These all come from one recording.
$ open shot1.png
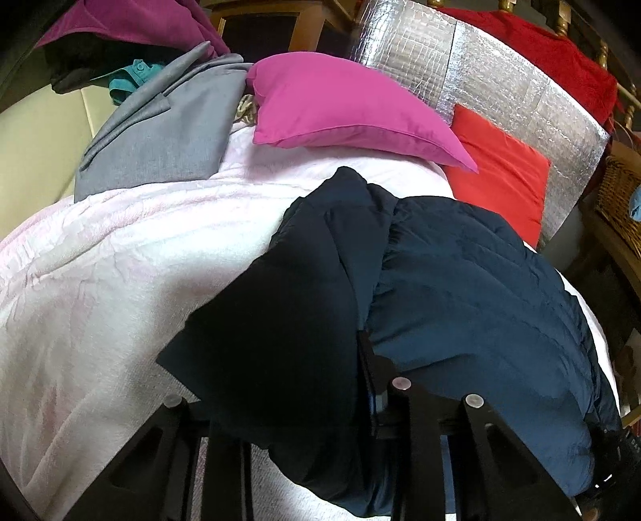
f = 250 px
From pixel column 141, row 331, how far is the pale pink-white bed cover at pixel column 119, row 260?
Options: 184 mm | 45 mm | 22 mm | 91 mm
91 mm
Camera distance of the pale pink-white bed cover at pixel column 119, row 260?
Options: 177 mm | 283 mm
177 mm
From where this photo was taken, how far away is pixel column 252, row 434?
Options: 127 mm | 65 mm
65 mm
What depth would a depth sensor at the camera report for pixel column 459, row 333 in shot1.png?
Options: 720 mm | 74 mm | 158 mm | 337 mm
158 mm
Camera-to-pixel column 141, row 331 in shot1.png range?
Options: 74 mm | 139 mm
139 mm
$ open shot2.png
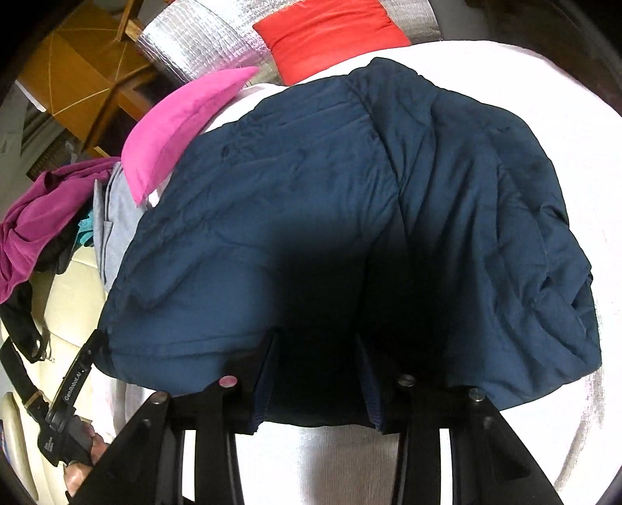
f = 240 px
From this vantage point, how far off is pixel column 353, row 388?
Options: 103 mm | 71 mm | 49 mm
103 mm
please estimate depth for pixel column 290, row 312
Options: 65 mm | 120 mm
120 mm
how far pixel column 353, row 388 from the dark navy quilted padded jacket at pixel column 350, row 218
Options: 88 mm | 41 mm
88 mm
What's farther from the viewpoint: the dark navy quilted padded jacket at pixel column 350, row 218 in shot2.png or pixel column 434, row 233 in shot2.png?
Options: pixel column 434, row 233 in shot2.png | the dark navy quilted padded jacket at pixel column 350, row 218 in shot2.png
the dark navy quilted padded jacket at pixel column 350, row 218 in shot2.png
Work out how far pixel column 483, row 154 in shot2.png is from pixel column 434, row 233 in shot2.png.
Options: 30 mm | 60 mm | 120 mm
60 mm
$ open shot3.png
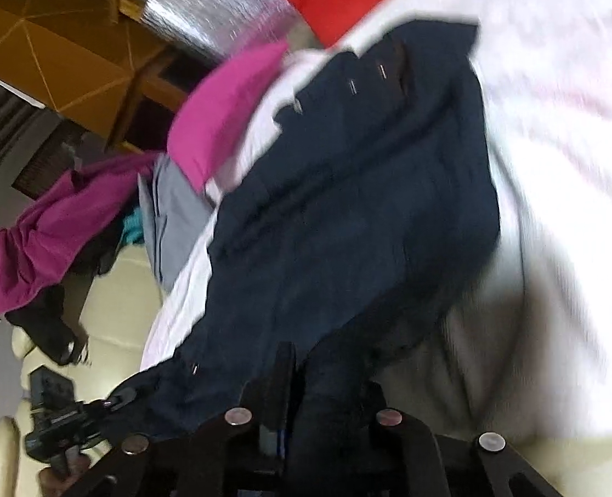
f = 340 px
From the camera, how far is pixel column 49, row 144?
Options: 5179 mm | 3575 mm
3575 mm
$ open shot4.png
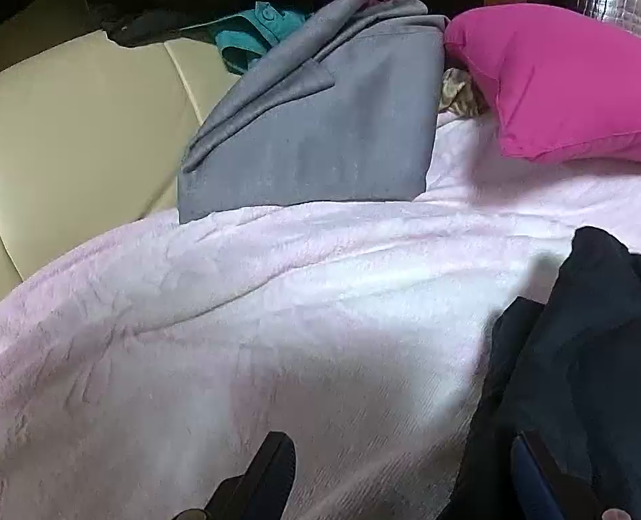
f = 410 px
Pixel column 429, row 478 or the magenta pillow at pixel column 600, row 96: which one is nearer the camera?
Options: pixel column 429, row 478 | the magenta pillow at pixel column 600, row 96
pixel column 429, row 478
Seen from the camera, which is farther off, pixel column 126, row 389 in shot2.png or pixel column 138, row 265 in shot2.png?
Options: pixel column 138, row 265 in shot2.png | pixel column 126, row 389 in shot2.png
pixel column 126, row 389 in shot2.png
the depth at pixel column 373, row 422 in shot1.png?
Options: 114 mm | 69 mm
69 mm
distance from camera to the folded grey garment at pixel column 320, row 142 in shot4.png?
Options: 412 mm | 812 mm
412 mm
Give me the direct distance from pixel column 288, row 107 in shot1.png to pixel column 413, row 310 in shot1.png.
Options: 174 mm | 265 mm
265 mm
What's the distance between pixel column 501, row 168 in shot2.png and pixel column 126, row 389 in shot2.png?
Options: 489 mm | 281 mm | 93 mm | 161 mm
489 mm
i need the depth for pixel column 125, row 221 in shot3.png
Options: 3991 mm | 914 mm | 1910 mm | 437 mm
914 mm
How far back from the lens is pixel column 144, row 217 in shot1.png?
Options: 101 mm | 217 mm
217 mm
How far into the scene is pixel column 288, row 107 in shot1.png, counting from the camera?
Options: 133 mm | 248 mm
248 mm
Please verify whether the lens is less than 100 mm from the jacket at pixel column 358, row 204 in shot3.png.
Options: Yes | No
No
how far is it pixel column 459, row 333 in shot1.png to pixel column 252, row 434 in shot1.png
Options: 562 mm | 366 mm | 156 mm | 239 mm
156 mm
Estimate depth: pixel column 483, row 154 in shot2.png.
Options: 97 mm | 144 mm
97 mm
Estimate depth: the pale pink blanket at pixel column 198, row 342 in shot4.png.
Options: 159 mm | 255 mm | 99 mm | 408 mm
255 mm
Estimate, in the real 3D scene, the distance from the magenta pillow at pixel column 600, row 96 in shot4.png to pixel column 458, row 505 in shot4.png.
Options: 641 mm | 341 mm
341 mm
